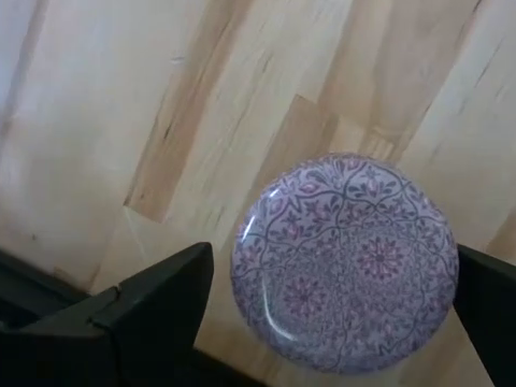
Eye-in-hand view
**How wide does the hand have to open to take the purple patterned holder at 345,261?
A. 0.03 meters B. 0.06 meters**
B. 0.06 meters

